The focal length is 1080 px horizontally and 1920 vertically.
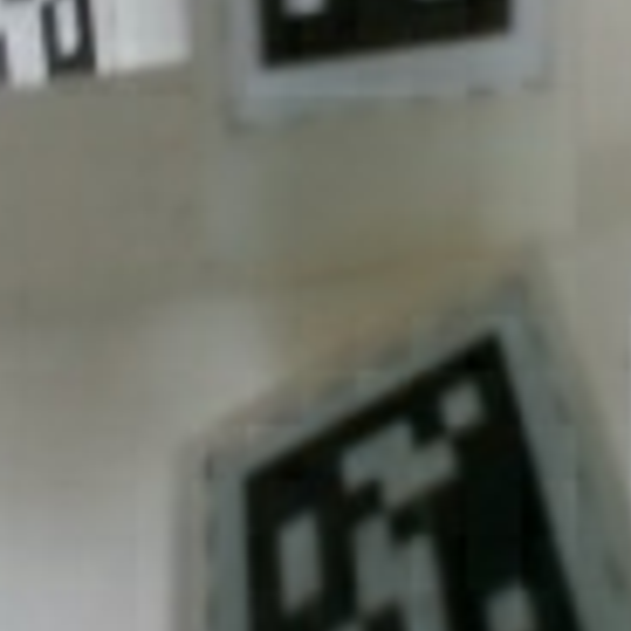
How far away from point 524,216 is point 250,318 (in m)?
0.022

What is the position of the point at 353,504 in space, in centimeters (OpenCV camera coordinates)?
(0.3, 0.7, 7.5)

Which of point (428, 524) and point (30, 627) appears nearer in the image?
point (428, 524)

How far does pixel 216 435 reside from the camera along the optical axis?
8.4cm

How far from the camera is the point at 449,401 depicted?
0.255 ft

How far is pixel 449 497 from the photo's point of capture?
73mm

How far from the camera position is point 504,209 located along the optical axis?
86 mm

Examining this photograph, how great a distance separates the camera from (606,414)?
0.304 ft

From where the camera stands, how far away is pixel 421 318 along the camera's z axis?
0.084m

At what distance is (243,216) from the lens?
3.35 inches

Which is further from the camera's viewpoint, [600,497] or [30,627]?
[30,627]

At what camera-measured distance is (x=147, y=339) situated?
0.283 ft

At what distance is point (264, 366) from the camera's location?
87 mm

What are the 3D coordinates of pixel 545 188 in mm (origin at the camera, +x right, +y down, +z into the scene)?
(18, -6, 86)

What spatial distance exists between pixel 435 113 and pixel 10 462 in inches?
1.49

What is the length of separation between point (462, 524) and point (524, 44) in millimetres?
23

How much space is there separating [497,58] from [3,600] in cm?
4.8

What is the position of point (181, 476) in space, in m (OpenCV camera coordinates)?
(-0.010, 0.007, 0.083)

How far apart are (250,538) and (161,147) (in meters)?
0.031
